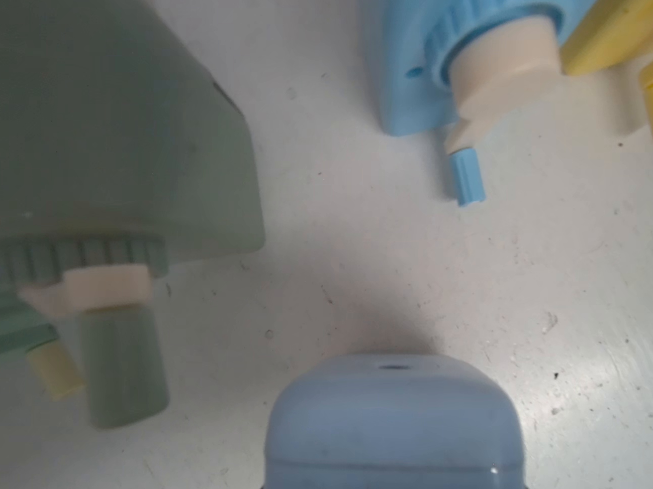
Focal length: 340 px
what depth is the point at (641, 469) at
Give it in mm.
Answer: 123 millimetres
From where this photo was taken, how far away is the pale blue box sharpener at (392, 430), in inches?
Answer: 2.3 inches
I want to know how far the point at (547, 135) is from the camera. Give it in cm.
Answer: 14.0 centimetres
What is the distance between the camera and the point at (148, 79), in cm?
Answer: 9.0 centimetres
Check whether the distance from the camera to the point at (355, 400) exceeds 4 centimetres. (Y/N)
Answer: Y
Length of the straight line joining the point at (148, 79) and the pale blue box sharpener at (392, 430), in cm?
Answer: 9.1 centimetres
